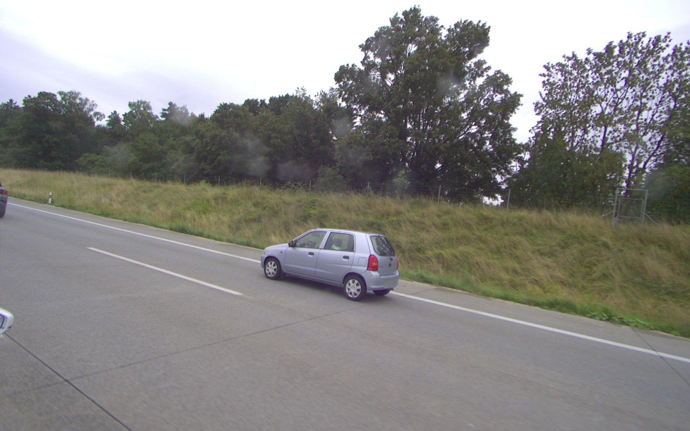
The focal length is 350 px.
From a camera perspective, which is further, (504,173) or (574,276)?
(504,173)

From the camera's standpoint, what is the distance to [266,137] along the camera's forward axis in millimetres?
44693

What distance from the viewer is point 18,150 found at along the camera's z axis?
74.6 m

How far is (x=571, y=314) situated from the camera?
31.5 ft

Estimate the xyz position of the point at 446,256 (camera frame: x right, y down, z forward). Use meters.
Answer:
(4.57, 1.38, 16.15)

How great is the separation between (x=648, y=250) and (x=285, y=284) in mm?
14828

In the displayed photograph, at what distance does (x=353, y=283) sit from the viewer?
296 inches

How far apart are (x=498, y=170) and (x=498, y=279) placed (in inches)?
639

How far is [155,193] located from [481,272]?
94.2 ft

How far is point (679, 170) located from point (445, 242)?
15.9 meters

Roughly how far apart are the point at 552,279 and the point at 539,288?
1.45m

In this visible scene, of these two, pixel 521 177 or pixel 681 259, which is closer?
pixel 681 259

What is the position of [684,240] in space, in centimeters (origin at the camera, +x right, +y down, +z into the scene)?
(1334, 59, 1401)

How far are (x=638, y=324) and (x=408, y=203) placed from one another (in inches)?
509

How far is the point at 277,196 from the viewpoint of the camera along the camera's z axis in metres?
25.6

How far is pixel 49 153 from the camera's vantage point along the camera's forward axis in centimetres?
7988

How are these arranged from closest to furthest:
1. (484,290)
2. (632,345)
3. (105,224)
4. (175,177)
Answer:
(632,345), (484,290), (105,224), (175,177)

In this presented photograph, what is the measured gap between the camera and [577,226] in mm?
16500

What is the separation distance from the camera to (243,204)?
86.9 ft

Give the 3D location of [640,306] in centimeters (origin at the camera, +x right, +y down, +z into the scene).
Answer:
(1016, 271, 1223)

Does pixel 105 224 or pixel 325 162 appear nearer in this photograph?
pixel 105 224

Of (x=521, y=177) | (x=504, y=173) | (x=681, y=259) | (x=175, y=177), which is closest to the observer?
(x=681, y=259)

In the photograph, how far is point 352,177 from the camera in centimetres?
2982
